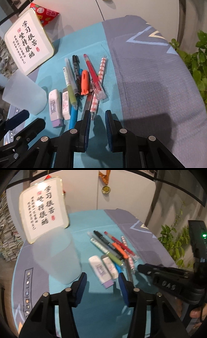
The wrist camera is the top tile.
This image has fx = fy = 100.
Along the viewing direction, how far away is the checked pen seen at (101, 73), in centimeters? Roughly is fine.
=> roughly 18 centimeters
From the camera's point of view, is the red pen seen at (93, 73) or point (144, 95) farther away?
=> the red pen seen at (93, 73)
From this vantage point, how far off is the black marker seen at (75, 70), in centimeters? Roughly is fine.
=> roughly 20 centimeters
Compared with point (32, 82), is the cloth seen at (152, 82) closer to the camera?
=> yes
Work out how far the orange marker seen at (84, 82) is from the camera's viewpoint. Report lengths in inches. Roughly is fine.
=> roughly 7 inches
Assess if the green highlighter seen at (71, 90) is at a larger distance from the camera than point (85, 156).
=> yes
